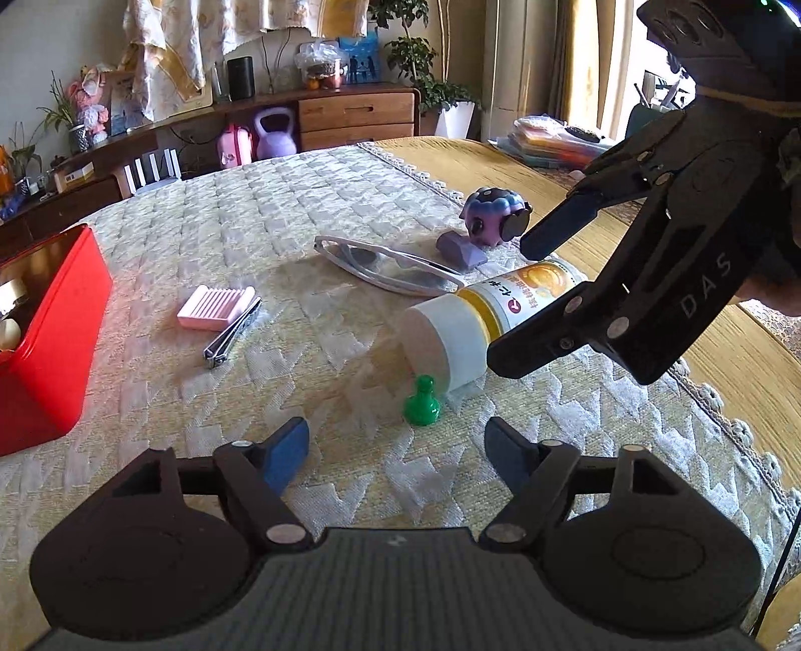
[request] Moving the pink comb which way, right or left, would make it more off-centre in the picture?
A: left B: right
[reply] A
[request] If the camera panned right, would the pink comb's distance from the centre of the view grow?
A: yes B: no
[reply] A
